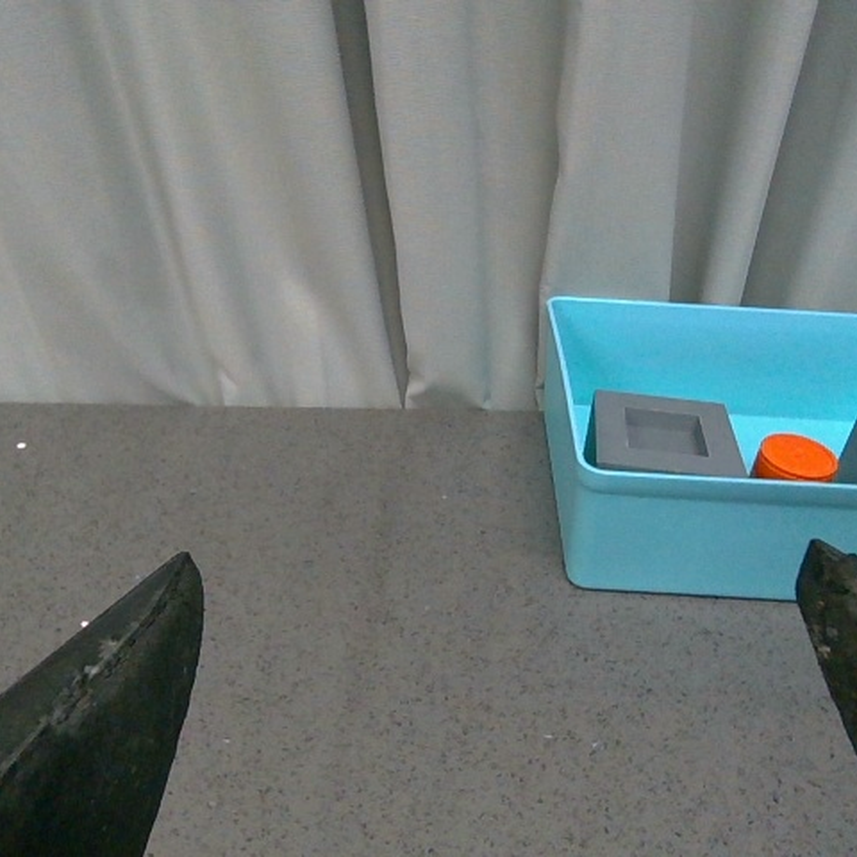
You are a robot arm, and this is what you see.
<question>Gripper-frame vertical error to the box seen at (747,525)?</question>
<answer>18.2 centimeters down</answer>
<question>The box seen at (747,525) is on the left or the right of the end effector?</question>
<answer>right</answer>
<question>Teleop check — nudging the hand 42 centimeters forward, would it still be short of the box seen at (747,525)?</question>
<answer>no</answer>
